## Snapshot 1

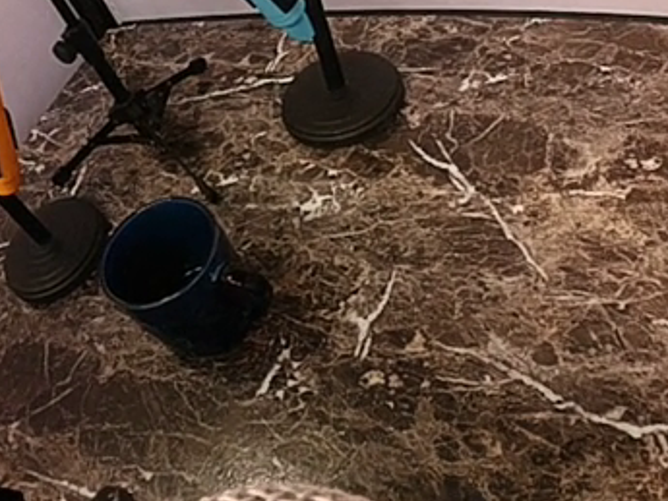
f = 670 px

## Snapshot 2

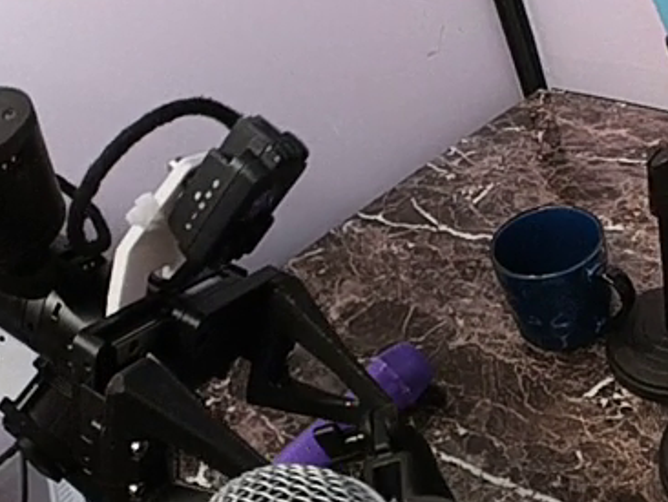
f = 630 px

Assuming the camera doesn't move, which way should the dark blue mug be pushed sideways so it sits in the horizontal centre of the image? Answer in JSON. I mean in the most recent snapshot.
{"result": "left"}

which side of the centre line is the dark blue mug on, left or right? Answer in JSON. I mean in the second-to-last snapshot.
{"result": "left"}

